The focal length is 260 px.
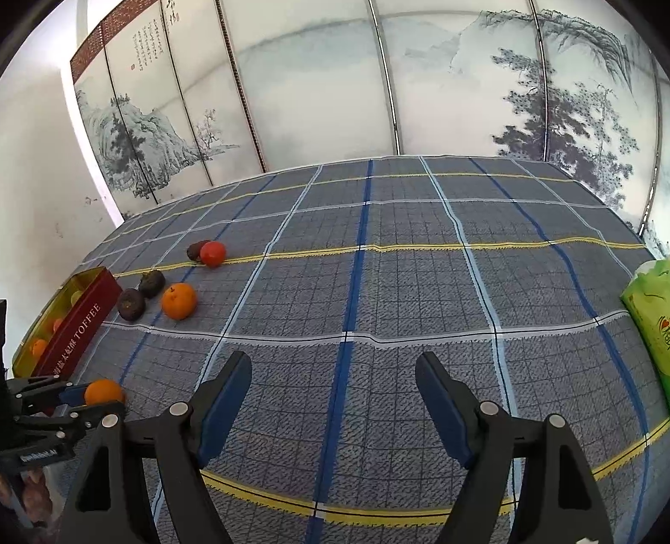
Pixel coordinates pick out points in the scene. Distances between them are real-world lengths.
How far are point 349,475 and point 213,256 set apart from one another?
0.26 metres

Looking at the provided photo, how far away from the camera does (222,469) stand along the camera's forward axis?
11.1 cm

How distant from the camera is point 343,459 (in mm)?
111

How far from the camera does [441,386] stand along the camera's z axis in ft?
0.27

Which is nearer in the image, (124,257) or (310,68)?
(124,257)

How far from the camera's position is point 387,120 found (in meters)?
0.73

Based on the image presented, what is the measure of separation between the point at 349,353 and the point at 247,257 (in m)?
0.18

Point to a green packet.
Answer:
[653, 324]

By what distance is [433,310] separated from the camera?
0.18 m

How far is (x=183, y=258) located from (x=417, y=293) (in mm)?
309

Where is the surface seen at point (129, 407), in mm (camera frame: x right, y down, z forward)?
(-174, 111, 148)

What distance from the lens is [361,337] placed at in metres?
0.17

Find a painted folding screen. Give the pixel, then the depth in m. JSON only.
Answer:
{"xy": [335, 94], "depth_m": 0.703}

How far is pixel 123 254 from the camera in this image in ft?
1.43

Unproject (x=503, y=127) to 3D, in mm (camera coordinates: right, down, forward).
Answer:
(494, -435, 571)

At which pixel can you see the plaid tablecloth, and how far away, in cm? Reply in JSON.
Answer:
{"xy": [377, 294], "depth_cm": 20.3}

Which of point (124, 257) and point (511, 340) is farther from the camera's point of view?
point (124, 257)

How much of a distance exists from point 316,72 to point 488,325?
85.6cm

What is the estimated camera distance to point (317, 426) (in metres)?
0.13

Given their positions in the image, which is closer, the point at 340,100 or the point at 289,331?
the point at 289,331
